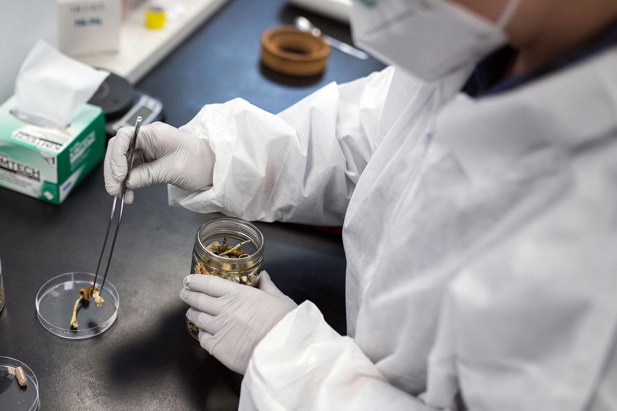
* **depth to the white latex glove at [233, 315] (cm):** 84
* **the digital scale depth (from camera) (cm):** 113
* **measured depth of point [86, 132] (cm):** 101
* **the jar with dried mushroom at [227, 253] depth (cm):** 88
